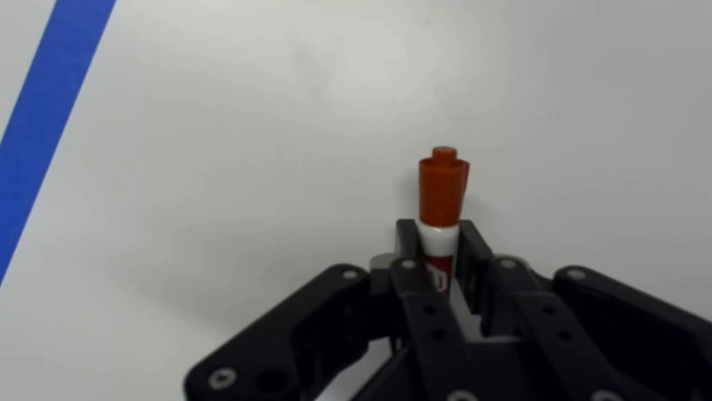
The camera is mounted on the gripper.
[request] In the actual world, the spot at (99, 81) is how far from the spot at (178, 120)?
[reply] Around 0.038 metres.
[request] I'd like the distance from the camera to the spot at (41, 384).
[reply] Around 0.194 metres.
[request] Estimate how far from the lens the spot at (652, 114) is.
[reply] Around 0.185 metres.
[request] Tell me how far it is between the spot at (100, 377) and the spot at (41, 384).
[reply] Around 0.028 metres.
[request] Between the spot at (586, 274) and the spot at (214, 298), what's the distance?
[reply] Around 0.154 metres.
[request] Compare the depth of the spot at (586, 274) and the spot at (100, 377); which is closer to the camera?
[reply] The spot at (586, 274).
